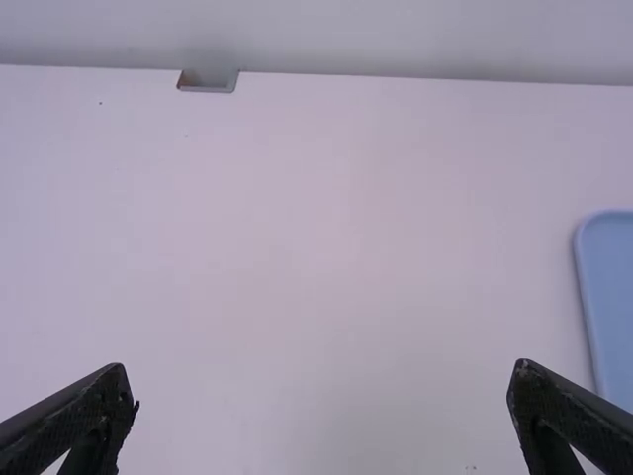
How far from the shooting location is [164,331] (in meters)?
0.301

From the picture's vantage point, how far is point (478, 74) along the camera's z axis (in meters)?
0.409

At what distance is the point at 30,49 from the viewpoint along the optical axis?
0.453 meters

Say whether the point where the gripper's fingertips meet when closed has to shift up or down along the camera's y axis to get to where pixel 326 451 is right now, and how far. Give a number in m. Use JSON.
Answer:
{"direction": "down", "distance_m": 0.106}

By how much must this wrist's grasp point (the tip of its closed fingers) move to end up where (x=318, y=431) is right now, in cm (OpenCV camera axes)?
(0.0, 9.5, 16.9)

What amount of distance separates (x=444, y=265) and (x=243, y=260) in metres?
0.163

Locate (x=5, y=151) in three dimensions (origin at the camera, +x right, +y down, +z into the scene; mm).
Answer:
(-318, -92, 391)

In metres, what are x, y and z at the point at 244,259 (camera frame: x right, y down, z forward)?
(-0.060, 0.015, 0.322)

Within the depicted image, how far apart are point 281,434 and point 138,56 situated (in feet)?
1.405

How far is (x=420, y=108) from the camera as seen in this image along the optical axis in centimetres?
38.0

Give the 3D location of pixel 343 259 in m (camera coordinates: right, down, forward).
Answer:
(0.021, 0.014, 0.316)

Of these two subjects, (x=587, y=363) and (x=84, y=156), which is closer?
(x=587, y=363)

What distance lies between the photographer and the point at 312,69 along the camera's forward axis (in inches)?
16.95

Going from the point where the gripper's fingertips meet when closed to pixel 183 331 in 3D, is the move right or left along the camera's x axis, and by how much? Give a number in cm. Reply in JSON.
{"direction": "left", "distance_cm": 10.5}

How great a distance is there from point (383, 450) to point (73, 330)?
0.253 metres

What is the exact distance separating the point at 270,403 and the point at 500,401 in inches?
6.28

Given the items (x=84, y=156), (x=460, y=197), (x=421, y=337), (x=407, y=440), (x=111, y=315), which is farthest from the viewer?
(x=84, y=156)

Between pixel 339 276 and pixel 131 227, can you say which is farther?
pixel 131 227

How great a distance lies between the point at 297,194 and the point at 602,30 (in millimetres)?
318

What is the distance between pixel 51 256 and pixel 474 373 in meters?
0.357

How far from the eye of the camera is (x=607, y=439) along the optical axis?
0.207 feet

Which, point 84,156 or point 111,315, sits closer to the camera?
point 111,315

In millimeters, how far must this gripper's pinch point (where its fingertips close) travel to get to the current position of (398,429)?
198

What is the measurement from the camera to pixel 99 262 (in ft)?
1.082

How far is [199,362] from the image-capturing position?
0.289 m

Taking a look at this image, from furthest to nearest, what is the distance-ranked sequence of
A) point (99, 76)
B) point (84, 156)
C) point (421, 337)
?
point (99, 76), point (84, 156), point (421, 337)

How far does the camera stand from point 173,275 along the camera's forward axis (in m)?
0.320
